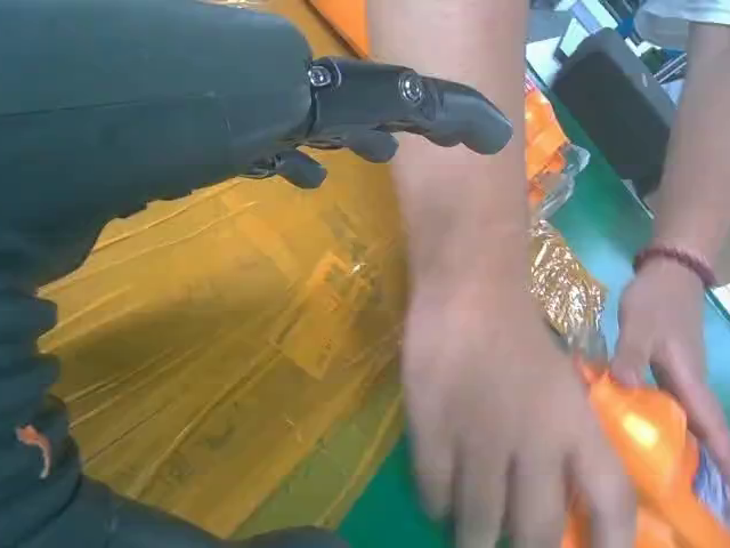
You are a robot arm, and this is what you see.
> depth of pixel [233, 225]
~26.9 cm.
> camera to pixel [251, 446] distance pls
~21.6 cm.
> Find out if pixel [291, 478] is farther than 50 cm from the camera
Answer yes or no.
No.
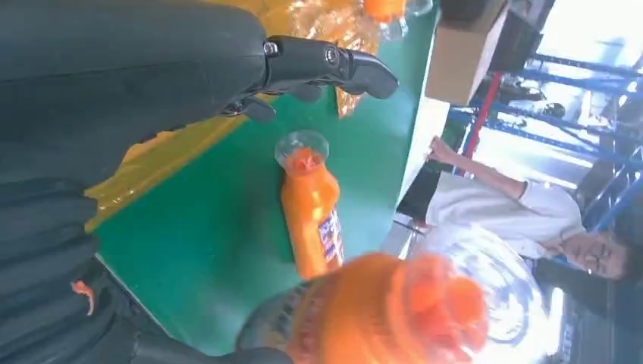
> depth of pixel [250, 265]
~43.9 cm.
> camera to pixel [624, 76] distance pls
~221.1 cm.
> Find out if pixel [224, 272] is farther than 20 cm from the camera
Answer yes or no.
Yes.
